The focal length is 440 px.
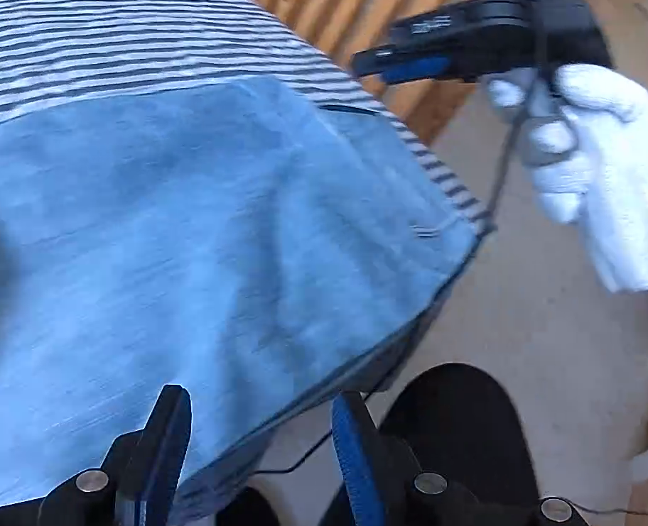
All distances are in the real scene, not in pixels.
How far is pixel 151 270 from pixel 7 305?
0.078 m

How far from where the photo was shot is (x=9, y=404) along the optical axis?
0.140 m

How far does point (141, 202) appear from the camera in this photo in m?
0.236

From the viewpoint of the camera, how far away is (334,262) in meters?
0.286

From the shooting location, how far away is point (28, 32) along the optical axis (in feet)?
1.068

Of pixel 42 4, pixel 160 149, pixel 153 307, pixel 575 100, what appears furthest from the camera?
pixel 42 4

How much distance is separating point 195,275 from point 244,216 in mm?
63

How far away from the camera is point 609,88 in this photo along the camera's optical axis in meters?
0.138

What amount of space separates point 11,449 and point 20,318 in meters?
0.062

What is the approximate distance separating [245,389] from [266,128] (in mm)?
215

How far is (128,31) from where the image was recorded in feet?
1.323

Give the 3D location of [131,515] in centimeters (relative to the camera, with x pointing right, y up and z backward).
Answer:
(-3.3, -4.5, -6.2)

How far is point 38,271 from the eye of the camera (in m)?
0.179

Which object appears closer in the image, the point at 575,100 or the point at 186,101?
the point at 575,100

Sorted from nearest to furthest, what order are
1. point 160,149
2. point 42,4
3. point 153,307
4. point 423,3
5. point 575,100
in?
1. point 575,100
2. point 153,307
3. point 160,149
4. point 42,4
5. point 423,3

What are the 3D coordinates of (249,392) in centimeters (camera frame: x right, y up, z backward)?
(-3.5, -6.3, -20.3)

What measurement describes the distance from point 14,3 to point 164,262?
42.2cm

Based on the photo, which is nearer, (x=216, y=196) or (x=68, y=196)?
(x=68, y=196)

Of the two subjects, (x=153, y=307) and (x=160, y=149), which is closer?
(x=153, y=307)

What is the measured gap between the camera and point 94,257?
200mm

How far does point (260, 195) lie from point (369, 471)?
235mm

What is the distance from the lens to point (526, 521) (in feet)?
0.215

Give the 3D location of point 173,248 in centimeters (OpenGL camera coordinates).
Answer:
(-8.2, 0.9, -22.9)
